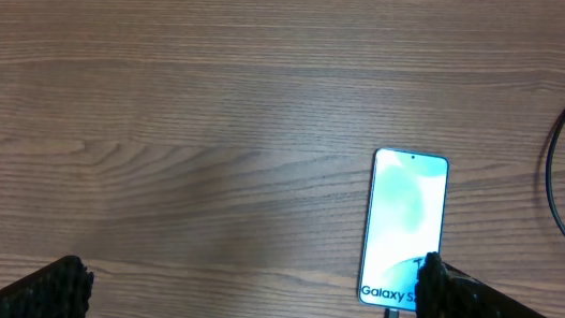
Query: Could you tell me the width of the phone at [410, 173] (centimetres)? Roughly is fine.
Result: Looks like 8 cm.
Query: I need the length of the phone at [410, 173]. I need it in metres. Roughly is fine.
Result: Best guess, 0.16 m.
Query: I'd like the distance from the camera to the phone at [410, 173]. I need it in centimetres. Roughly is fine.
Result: It's 35 cm away.
